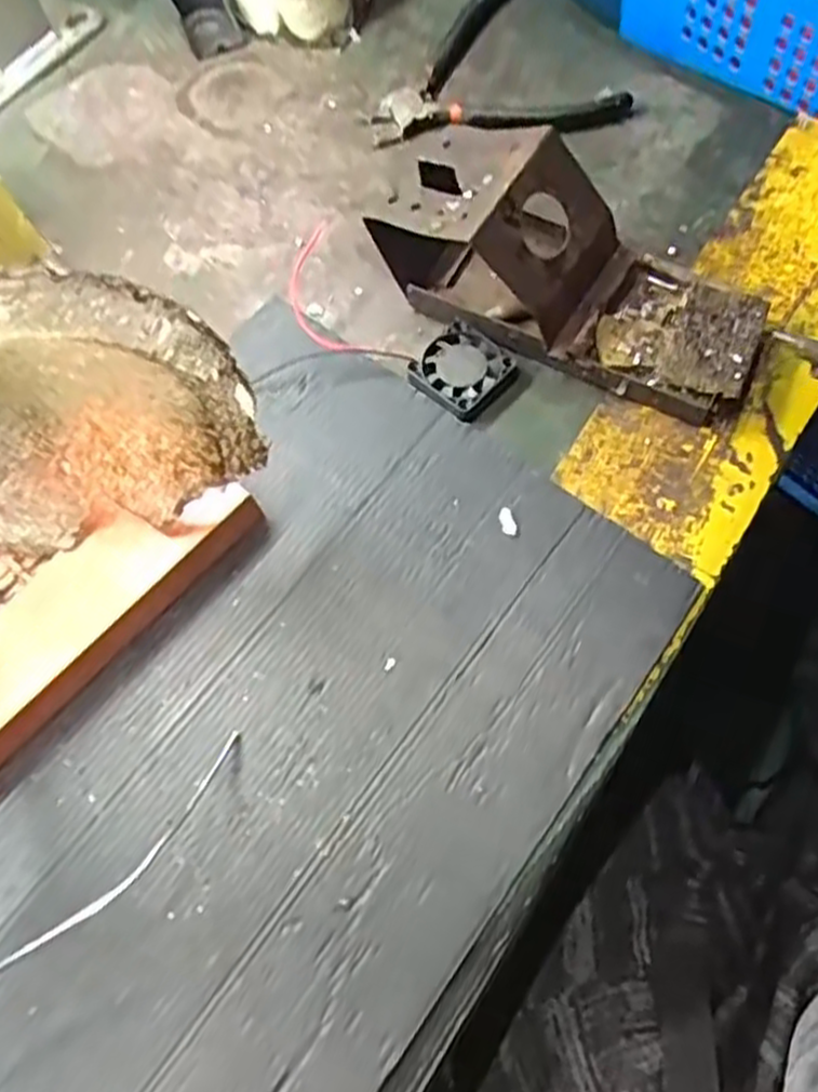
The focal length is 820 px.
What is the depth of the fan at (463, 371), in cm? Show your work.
Edge pixels: (432, 399), (491, 340)
Real size: about 4.1 cm
Size in pixels = sqrt((491 - 432)^2 + (399 - 340)^2) = 83 px
Depth = focal length * real size / size in pixels = 820 * 4.1 / 83 = 40.5 cm
